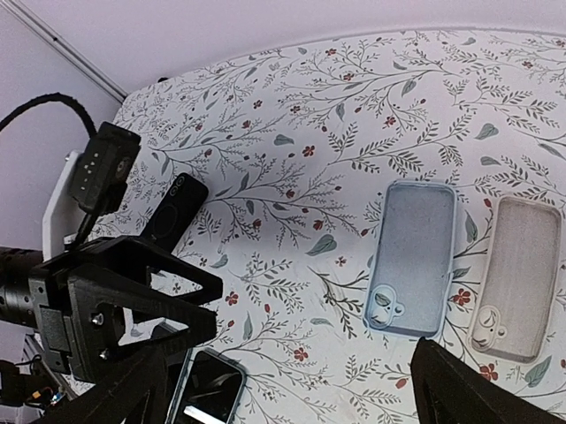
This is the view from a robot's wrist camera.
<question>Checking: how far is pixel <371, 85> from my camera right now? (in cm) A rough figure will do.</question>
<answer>Estimated at 37 cm.</answer>
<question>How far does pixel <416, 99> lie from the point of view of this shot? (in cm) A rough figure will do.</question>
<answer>Somewhere near 33 cm.</answer>
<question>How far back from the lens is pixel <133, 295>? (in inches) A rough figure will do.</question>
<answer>Somewhere near 5 in.</answer>
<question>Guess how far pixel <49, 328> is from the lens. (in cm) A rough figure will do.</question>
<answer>12 cm from the camera.</answer>
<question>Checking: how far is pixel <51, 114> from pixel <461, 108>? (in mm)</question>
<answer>About 881 mm, straight-line.</answer>
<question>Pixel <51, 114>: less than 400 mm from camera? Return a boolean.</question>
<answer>false</answer>
